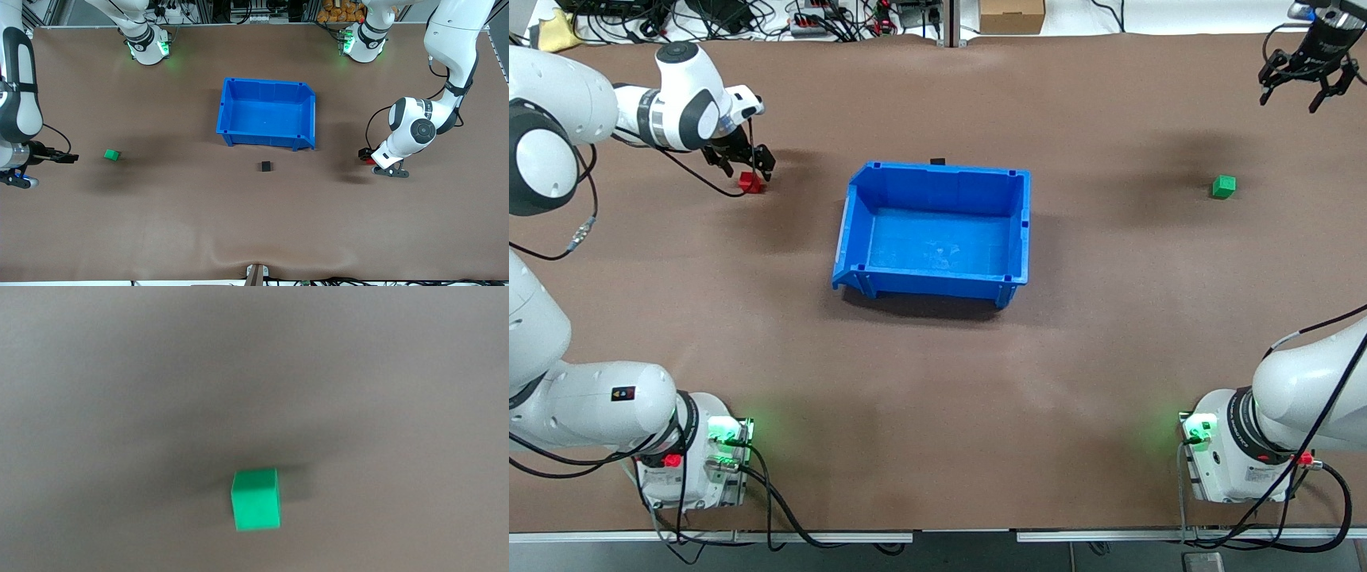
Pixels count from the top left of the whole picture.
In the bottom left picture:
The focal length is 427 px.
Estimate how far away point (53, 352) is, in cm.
31.4
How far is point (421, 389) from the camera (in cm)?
34.0
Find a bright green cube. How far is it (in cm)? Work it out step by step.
Position in the image: (256, 499)
Endpoints: (253, 469), (258, 529)
Apparent size = sqrt((258 - 253)^2 + (529 - 469)^2) = 60 px
Real size ≈ 4.9 cm
Distance from the camera = focal length * real size / apparent size = 427 * 4.9 / 60 = 34.9 cm
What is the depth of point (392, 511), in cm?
38.3
